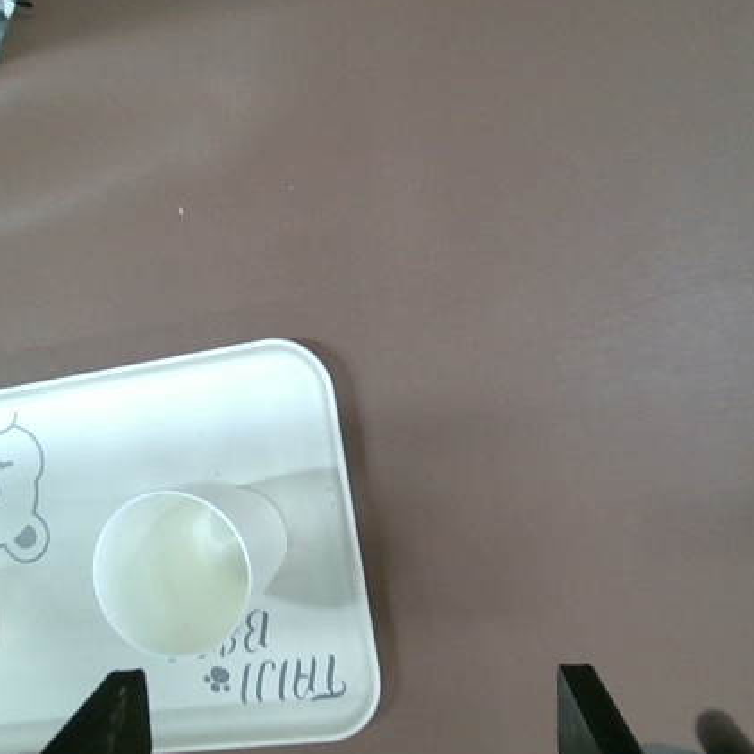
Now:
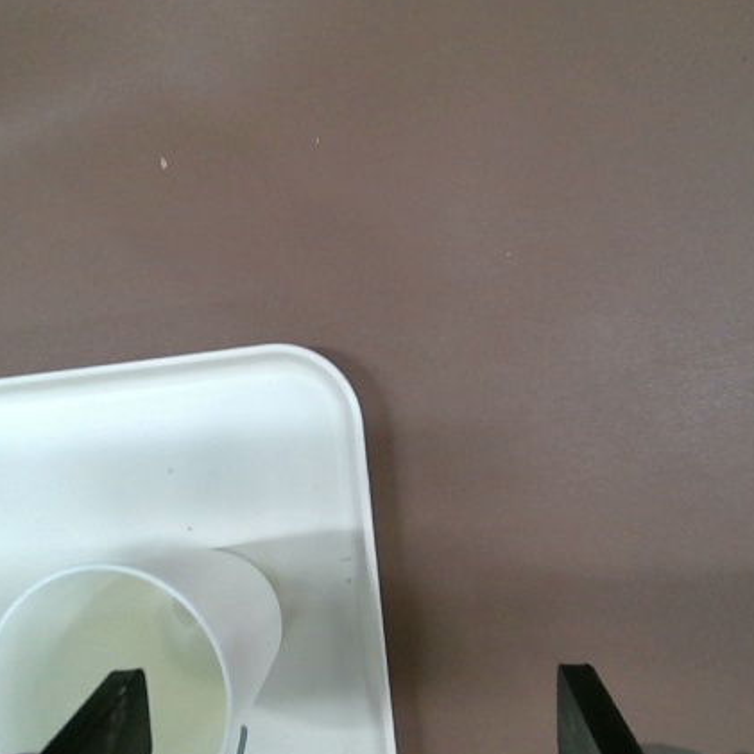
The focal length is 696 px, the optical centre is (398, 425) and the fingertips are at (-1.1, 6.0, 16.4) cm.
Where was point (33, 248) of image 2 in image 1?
[90, 278]
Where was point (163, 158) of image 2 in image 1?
[180, 207]
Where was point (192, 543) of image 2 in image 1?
[220, 484]
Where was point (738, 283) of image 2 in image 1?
[596, 275]
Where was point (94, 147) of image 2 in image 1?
[129, 202]
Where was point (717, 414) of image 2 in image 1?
[585, 371]
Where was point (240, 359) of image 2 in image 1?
[244, 351]
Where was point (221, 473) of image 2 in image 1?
[237, 433]
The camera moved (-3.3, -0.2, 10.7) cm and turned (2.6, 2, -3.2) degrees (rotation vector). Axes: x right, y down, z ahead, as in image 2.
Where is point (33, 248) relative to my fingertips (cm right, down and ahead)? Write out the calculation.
In image 1: (90, 278)
Lens distortion: small
Without the rotation = (90, 278) rotated by (-2.6, -2, 3.2) degrees = (71, 291)
Parallax in y = 291 - 248 = 43 px
Pixels from centre = 291 - 425 = -134 px
Depth = (focal length * move down - pixels from centre * move ahead) / parallax = (696 * (-0.2) - (-134) * 10.7) / 43 = (-139.2 - (-1433.8)) / 43 = 1294.6 / 43 = 30.1 cm
Right of the camera: about -16.0 cm
Down from the camera: about -7.7 cm
From the fingertips = (right, down, depth) - fingertips = (-16.0, -7.7, 30.1) - (-1.1, 6.0, 16.4) = (-14.9, -13.7, 13.7) cm
Would closing now pinch that exact spot? no
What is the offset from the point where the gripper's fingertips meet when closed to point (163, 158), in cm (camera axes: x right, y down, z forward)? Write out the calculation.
In image 1: (180, 207)
Lens distortion: small
Without the rotation = (180, 207) rotated by (-2.6, -2, 3.2) degrees = (168, 227)
Parallax in y = 227 - 158 = 69 px
Pixels from centre = 227 - 425 = -198 px
Depth = (focal length * move down - pixels from centre * move ahead) / parallax = (696 * (-0.2) - (-198) * 10.7) / 69 = (-139.2 - (-2118.6)) / 69 = 1979.4 / 69 = 28.7 cm
Right of the camera = (x - centre x) * depth / focal length = (163 - 398) * 28.7 / 696 = -9.7 cm
Down from the camera = (y - centre y) * depth / focal length = (158 - 425) * 28.7 / 696 = -11.0 cm
From the fingertips = (right, down, depth) - fingertips = (-9.7, -11.0, 28.7) - (-1.1, 6.0, 16.4) = (-8.6, -17.0, 12.3) cm
Would closing now pinch that exact spot? no
